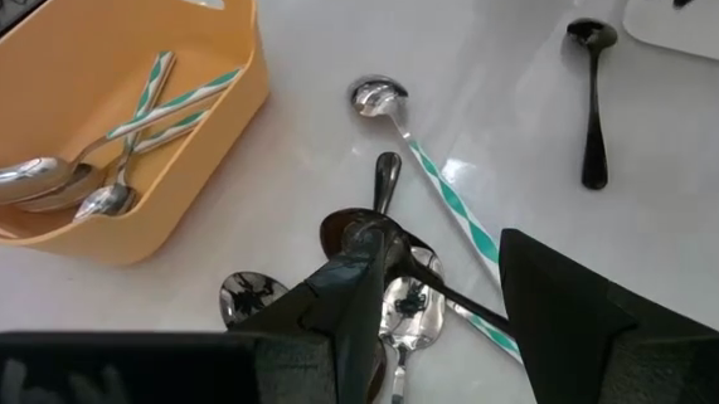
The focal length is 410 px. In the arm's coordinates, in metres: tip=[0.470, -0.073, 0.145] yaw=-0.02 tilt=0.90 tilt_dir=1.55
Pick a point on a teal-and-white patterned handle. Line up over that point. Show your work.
Teal-and-white patterned handle: at (491, 332)
Going straight down, the gripper lands at: (416, 349)
Offset right in the picture: about 0.043 m
Offset up in the picture: about 0.008 m
Picture right, in the arm's axes = (cos(yaw), sin(yaw)) = (cos(-0.02), sin(-0.02)) = (1.000, -0.020)
Picture up, in the arm's axes = (-sin(yaw), cos(yaw)) = (0.020, 1.000)
Move = offset right * picture right + offset up * picture up = 0.043 * (1.000, -0.020) + 0.008 * (0.020, 1.000) = (0.043, 0.007) m
Goal = tip + move = (0.470, -0.073) + (0.043, 0.007) = (0.513, -0.066) m
Distance to move = sqrt(0.043^2 + 0.007^2) = 0.044 m
Already lined up (within 0.02 m)? 0.044 >= 0.02, so no
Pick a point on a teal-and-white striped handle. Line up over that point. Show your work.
Teal-and-white striped handle: at (184, 101)
Going straight down, the gripper lands at: (416, 349)
Offset right in the picture: about -0.169 m
Offset up in the picture: about 0.168 m
Picture right, in the arm's axes = (cos(yaw), sin(yaw)) = (cos(-0.02), sin(-0.02)) = (1.000, -0.020)
Picture up, in the arm's axes = (-sin(yaw), cos(yaw)) = (0.020, 1.000)
Move = offset right * picture right + offset up * picture up = -0.169 * (1.000, -0.020) + 0.168 * (0.020, 1.000) = (-0.166, 0.171) m
Goal = tip + move = (0.470, -0.073) + (-0.166, 0.171) = (0.304, 0.098) m
Distance to move = sqrt((-0.166)^2 + 0.171^2) = 0.238 m
Already lined up (within 0.02 m)? 0.238 >= 0.02, so no
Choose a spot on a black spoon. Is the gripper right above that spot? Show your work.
Black spoon: at (592, 33)
Going straight down, the gripper lands at: (416, 349)
Offset right in the picture: about 0.152 m
Offset up in the picture: about 0.242 m
Picture right, in the arm's axes = (cos(yaw), sin(yaw)) = (cos(-0.02), sin(-0.02)) = (1.000, -0.020)
Picture up, in the arm's axes = (-sin(yaw), cos(yaw)) = (0.020, 1.000)
Move = offset right * picture right + offset up * picture up = 0.152 * (1.000, -0.020) + 0.242 * (0.020, 1.000) = (0.157, 0.239) m
Goal = tip + move = (0.470, -0.073) + (0.157, 0.239) = (0.627, 0.166) m
Distance to move = sqrt(0.157^2 + 0.239^2) = 0.286 m
Lined up (within 0.02 m)? 0.286 >= 0.02, so no
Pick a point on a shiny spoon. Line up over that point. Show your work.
Shiny spoon: at (27, 179)
Going straight down, the gripper lands at: (416, 349)
Offset right in the picture: about -0.246 m
Offset up in the picture: about 0.094 m
Picture right, in the arm's axes = (cos(yaw), sin(yaw)) = (cos(-0.02), sin(-0.02)) = (1.000, -0.020)
Picture up, in the arm's axes = (-sin(yaw), cos(yaw)) = (0.020, 1.000)
Move = offset right * picture right + offset up * picture up = -0.246 * (1.000, -0.020) + 0.094 * (0.020, 1.000) = (-0.244, 0.099) m
Goal = tip + move = (0.470, -0.073) + (-0.244, 0.099) = (0.226, 0.026) m
Distance to move = sqrt((-0.244)^2 + 0.099^2) = 0.263 m
Already lined up (within 0.02 m)? 0.263 >= 0.02, so no
